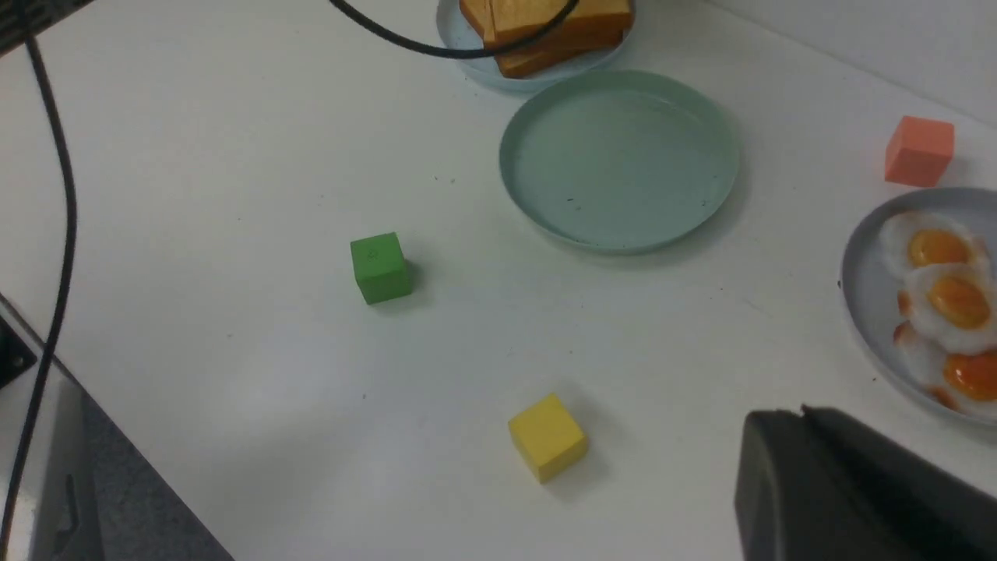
Give me the width of the green cube at (378,266), please. -> 3.6 centimeters
